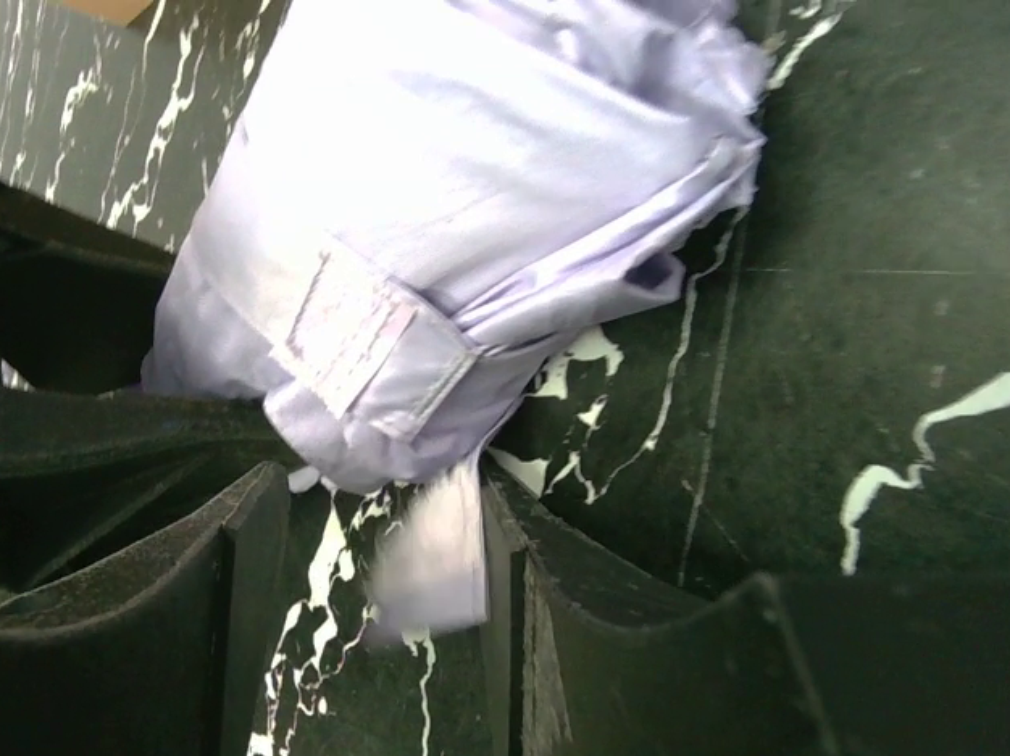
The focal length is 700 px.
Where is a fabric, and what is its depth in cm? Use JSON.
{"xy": [489, 149], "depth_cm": 9.7}
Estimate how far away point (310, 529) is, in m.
0.205
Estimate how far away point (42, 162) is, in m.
0.422
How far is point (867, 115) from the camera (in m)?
0.102
